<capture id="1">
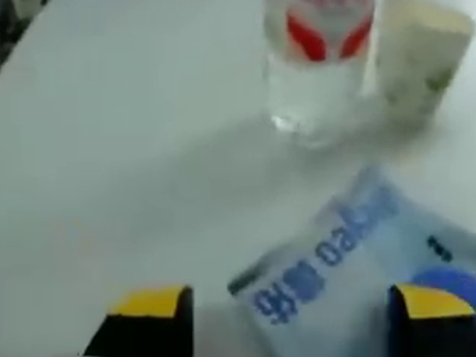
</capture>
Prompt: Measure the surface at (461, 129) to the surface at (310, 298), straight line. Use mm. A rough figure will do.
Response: Close to 180 millimetres.

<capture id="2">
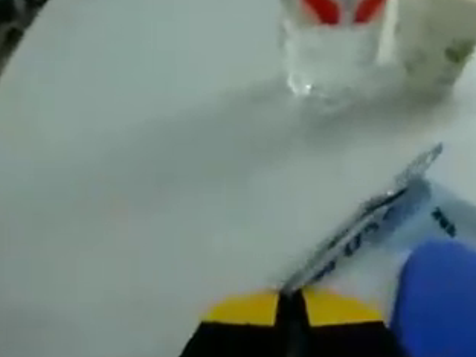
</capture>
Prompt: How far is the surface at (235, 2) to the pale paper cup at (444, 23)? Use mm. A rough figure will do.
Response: I get 213 millimetres.

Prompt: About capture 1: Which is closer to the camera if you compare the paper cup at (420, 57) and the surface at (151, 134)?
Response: The paper cup at (420, 57).

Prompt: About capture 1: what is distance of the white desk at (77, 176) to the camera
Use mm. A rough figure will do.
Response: 190 millimetres from the camera.

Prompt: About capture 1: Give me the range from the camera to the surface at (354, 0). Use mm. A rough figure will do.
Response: The surface at (354, 0) sits about 123 millimetres away.

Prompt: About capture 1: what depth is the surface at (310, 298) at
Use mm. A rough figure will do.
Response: Somewhere near 115 millimetres.

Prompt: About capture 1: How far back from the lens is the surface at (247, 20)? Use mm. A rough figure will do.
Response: That's 333 millimetres.

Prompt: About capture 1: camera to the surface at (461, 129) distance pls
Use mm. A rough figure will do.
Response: 197 millimetres or so.

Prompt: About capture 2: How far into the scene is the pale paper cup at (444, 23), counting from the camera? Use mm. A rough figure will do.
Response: I'd estimate 139 millimetres.

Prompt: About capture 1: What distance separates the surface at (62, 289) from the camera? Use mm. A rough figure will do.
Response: The surface at (62, 289) sits about 140 millimetres away.

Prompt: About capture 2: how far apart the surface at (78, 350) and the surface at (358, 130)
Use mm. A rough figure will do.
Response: Roughly 189 millimetres.

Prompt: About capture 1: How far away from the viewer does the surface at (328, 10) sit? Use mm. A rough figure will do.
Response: 124 millimetres or so.

